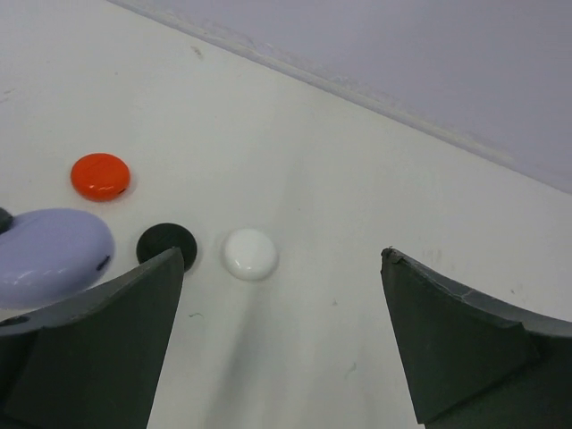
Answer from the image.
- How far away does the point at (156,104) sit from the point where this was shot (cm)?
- About 40.7 cm.
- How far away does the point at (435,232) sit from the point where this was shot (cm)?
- About 41.7 cm.
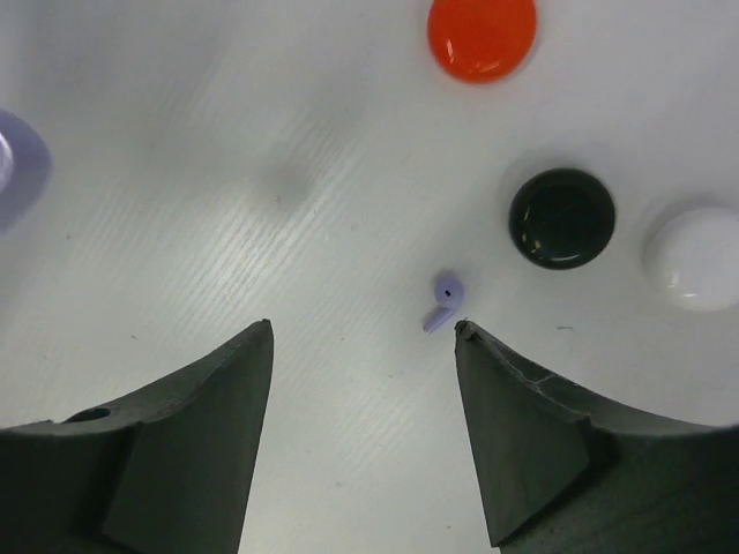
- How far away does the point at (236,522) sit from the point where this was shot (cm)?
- About 10.9 cm.
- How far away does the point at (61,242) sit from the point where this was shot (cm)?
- About 25.8 cm.
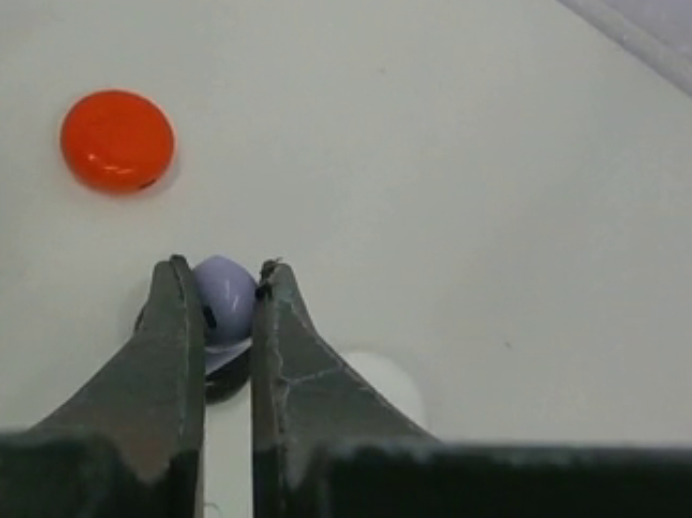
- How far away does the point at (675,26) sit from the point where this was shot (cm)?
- About 51.6 cm.
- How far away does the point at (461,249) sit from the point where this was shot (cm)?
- About 40.5 cm.
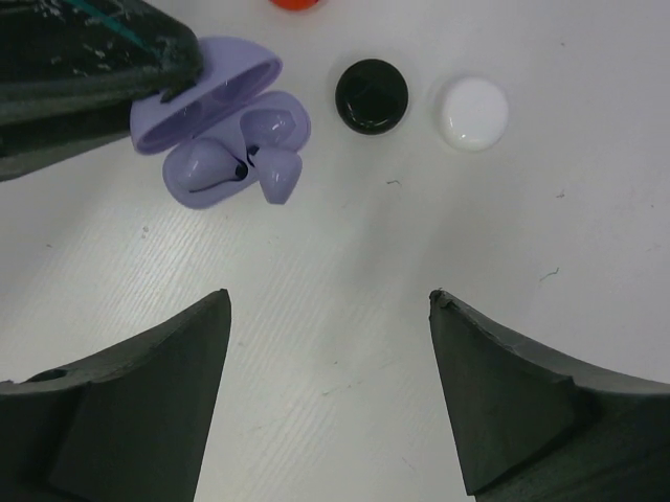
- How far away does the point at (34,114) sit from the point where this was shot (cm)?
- About 9.2 cm.
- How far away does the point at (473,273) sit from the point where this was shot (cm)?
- About 29.9 cm.
